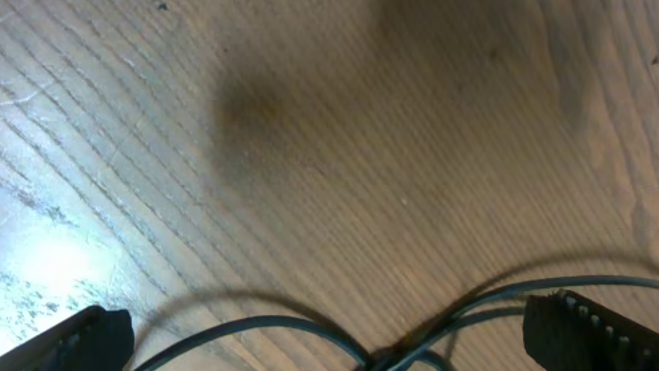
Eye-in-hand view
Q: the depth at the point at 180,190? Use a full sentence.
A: The z-distance from the camera to the point at 180,190 is 16.3 cm.
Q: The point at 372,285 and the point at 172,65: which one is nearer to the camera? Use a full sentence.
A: From the camera's viewpoint, the closer of the point at 372,285 and the point at 172,65 is the point at 172,65.
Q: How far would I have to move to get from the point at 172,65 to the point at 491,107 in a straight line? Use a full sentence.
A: As the crow flies, the point at 172,65 to the point at 491,107 is 12.9 cm.
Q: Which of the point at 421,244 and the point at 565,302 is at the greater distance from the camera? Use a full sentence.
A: Measured from the camera, the farther of the point at 421,244 and the point at 565,302 is the point at 421,244.
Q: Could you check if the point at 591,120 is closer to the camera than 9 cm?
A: Nope
